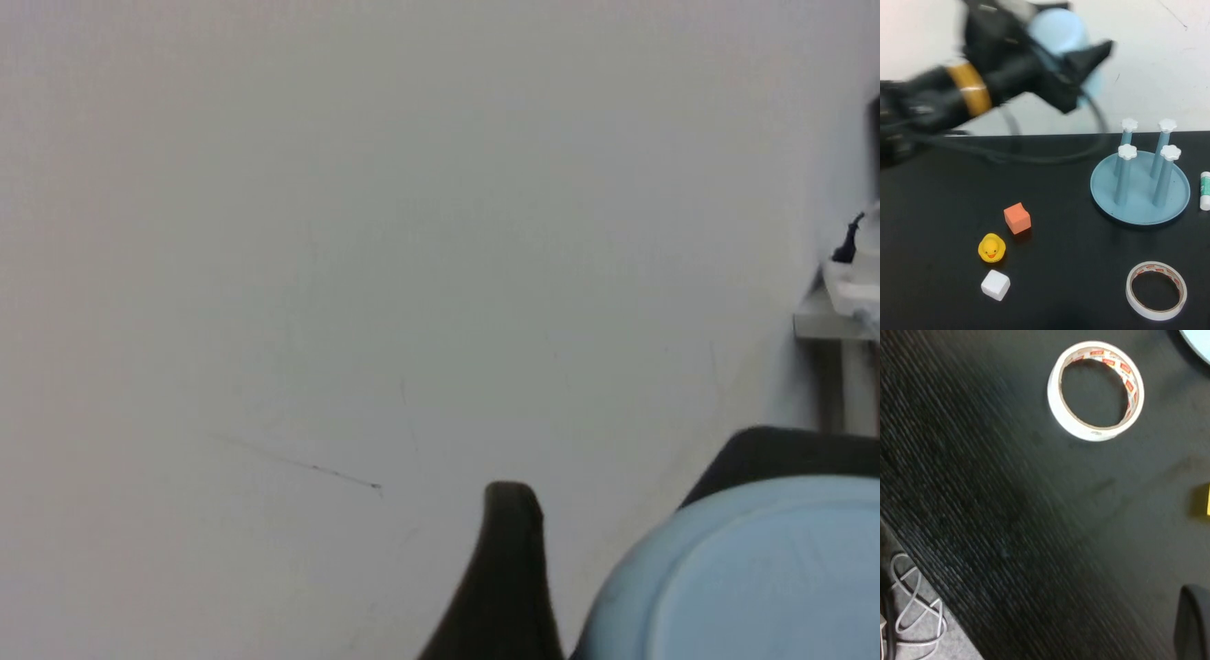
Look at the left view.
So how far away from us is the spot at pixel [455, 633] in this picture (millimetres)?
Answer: 77 millimetres.
